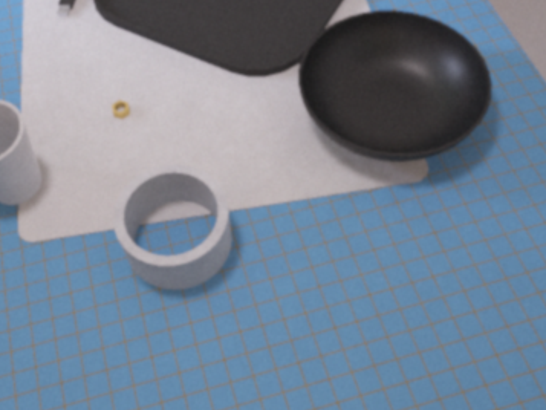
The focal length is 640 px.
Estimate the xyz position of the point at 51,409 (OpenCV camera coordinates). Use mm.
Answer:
(-169, 156, 478)

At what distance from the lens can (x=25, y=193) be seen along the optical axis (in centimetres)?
55.5

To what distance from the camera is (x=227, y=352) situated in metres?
0.502

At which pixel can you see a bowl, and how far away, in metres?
(393, 84), 0.626 metres

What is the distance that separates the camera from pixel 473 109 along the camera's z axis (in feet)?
1.907

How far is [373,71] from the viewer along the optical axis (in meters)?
0.633

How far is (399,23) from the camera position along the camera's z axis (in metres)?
0.622

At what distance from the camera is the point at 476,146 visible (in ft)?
1.962

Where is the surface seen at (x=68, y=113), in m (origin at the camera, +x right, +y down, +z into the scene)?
(-0.202, -0.090, 0.614)

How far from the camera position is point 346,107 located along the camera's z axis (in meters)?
0.612

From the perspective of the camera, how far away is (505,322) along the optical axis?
0.517 meters
